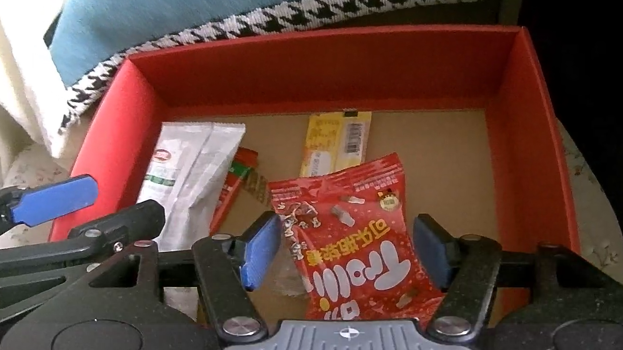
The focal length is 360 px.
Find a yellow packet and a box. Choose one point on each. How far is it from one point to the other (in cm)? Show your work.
Yellow packet: at (337, 138), depth: about 23.5 cm
Box: at (457, 99), depth: about 23.6 cm
Offset across the image: about 8.6 cm
Depth offset = 23.6 - 23.5 = 0.1 cm
Straight-line distance = sqrt(offset across the image^2 + depth offset^2) = sqrt(8.6^2 + 0.1^2) = 8.6 cm
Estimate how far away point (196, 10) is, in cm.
21.0
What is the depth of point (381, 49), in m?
0.209
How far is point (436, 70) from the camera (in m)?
0.216
